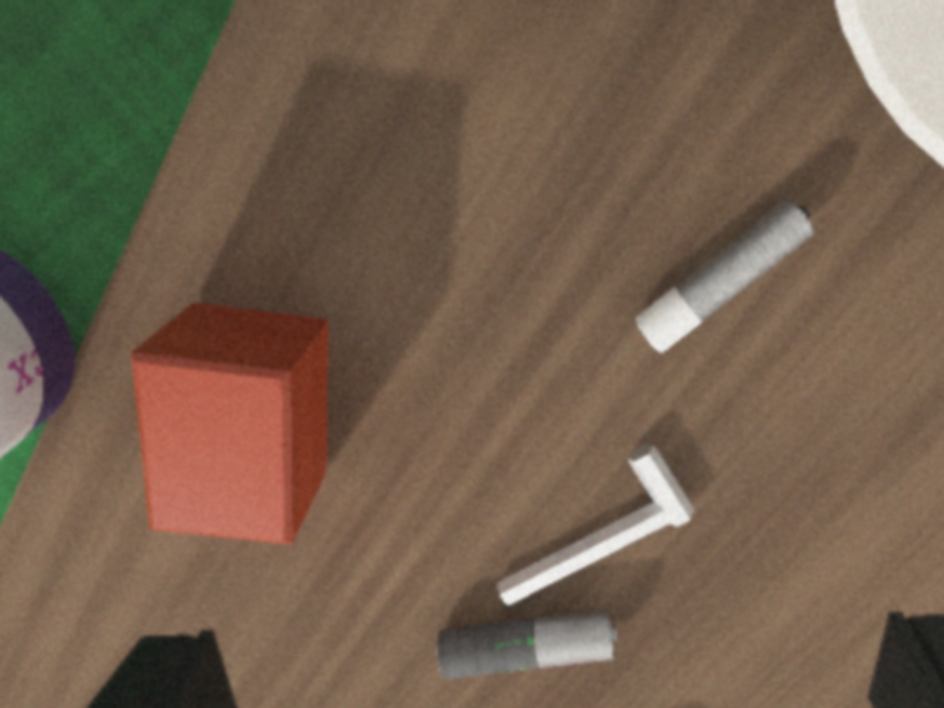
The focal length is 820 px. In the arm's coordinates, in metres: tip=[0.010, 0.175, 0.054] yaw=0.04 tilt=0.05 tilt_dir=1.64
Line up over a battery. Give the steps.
Battery: at (726, 274)
Where the gripper would land: (548, 330)
Offset right in the image: about 0.041 m
Offset up in the image: about 0.016 m
Image right, in the arm's axes = (cos(yaw), sin(yaw)) = (cos(0.04), sin(0.04)) = (0.999, 0.040)
Image up, in the arm's axes = (-sin(yaw), cos(yaw)) = (-0.040, 0.999)
Move = offset right * image right + offset up * image up = 0.041 * (0.999, 0.040) + 0.016 * (-0.040, 0.999) = (0.040, 0.018) m
Goal = tip + move = (0.010, 0.175) + (0.040, 0.018) = (0.050, 0.193) m
Length of the move = sqrt(0.040^2 + 0.018^2) = 0.044 m
Already lined up (within 0.02 m)? 0.044 >= 0.02, so no
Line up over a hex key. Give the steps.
Hex key: at (610, 535)
Where the gripper would land: (548, 330)
Offset right in the image: about 0.016 m
Offset up in the image: about -0.057 m
Image right, in the arm's axes = (cos(yaw), sin(yaw)) = (cos(0.04), sin(0.04)) = (0.999, 0.040)
Image up, in the arm's axes = (-sin(yaw), cos(yaw)) = (-0.040, 0.999)
Move = offset right * image right + offset up * image up = 0.016 * (0.999, 0.040) + (-0.057) * (-0.040, 0.999) = (0.018, -0.056) m
Goal = tip + move = (0.010, 0.175) + (0.018, -0.056) = (0.028, 0.119) m
Length of the move = sqrt(0.018^2 + (-0.056)^2) = 0.059 m
Already lined up (within 0.02 m)? 0.059 >= 0.02, so no
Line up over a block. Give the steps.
Block: at (234, 422)
Where the gripper would land: (548, 330)
Offset right in the image: about -0.066 m
Offset up in the image: about -0.006 m
Image right, in the arm's axes = (cos(yaw), sin(yaw)) = (cos(0.04), sin(0.04)) = (0.999, 0.040)
Image up, in the arm's axes = (-sin(yaw), cos(yaw)) = (-0.040, 0.999)
Move = offset right * image right + offset up * image up = -0.066 * (0.999, 0.040) + (-0.006) * (-0.040, 0.999) = (-0.066, -0.009) m
Goal = tip + move = (0.010, 0.175) + (-0.066, -0.009) = (-0.056, 0.166) m
Length of the move = sqrt((-0.066)^2 + (-0.009)^2) = 0.067 m
Already lined up (within 0.02 m)? 0.067 >= 0.02, so no
